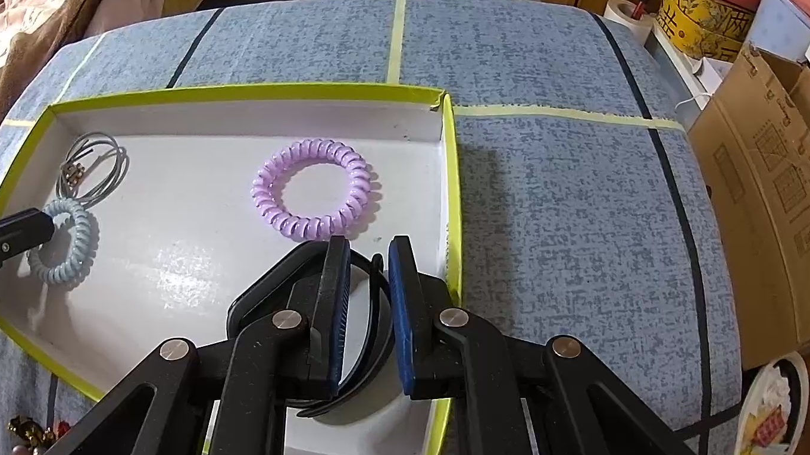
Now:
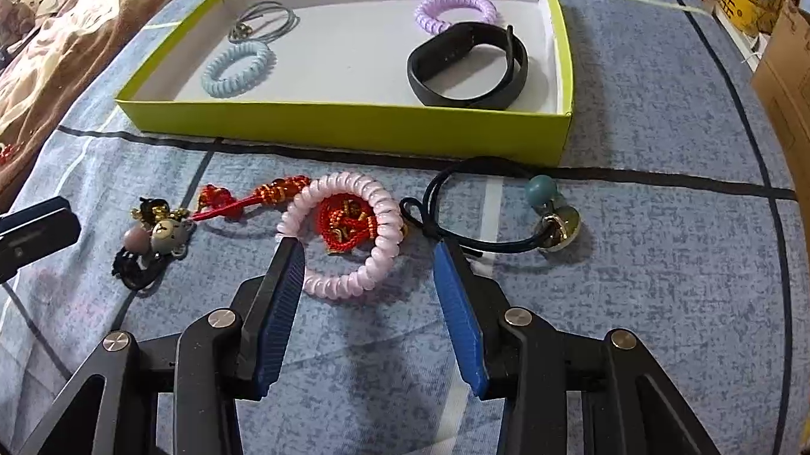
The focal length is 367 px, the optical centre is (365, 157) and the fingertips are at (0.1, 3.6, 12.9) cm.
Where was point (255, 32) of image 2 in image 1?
[83, 180]
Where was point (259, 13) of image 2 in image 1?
[89, 149]
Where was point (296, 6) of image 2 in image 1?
[132, 135]
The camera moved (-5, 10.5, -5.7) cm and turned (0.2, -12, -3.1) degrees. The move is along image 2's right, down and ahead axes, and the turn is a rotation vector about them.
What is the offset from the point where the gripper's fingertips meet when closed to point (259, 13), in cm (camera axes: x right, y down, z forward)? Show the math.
In image 1: (89, 149)
Lens distortion: large, but it mostly cancels out here
Without the rotation = (89, 149) rotated by (-0.2, 12, 3.1) degrees = (195, 140)
Shift in y = 140 − 13 = 127 px
Pixels from centre = 140 − 157 = -17 px
Depth = (focal length × move down − pixels from centre × move ahead) / shift = (367 × 10.5 − (-17) × (-5.7)) / 127 = (3853.5 − 96.9) / 127 = 3756.6 / 127 = 29.6 cm
Right of the camera ≈ -9.3 cm
Down from the camera ≈ -12.5 cm
From the fingertips = (right, down, depth) − fingertips = (-9.3, -12.5, 29.6) − (0.1, 3.6, 12.9) = (-9.4, -16.1, 16.7) cm
If I closed now, would that point be between the fingertips? no
